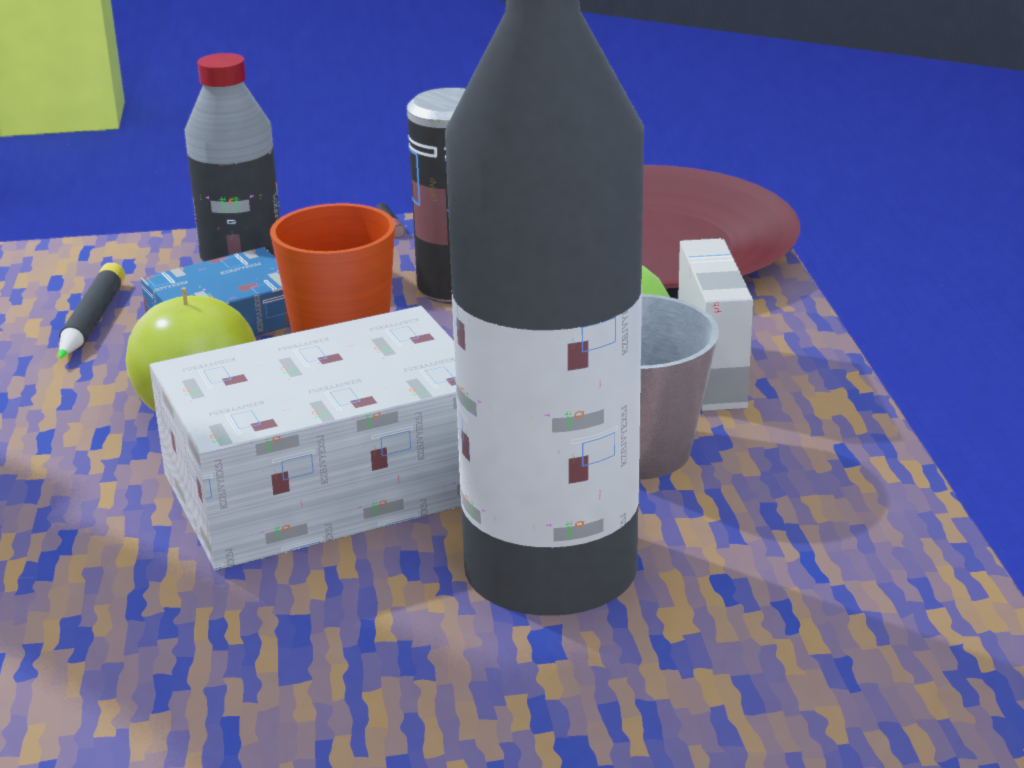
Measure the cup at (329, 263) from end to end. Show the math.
Physical span ≈ 6.8 cm
Endpoints: (279, 274), (393, 250)
Span in the image = √((393 − 279)² + (274 − 250)²) = 116 px
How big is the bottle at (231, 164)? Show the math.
Physical span ≈ 13.2 cm
Endpoints: (220, 53), (241, 252)
Span in the image = √((241 − 220)² + (252 − 53)²) = 200 px
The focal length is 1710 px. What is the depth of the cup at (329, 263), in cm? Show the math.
Distance = focal length × physical span / span in the image = 1710 × 6.8 / 116 = 100.2 cm
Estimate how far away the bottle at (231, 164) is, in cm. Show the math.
Distance = focal length × physical span / span in the image = 1710 × 13.2 / 200 = 112.9 cm
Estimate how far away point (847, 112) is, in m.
4.072
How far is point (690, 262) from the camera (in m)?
1.011
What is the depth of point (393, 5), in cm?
494.6
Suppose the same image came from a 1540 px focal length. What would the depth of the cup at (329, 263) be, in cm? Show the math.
Distance = focal length × physical span / span in the image = 1540 × 6.8 / 116 = 90.3 cm
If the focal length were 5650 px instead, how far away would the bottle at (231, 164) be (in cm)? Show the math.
Distance = focal length × physical span / span in the image = 5650 × 13.2 / 200 = 372.9 cm
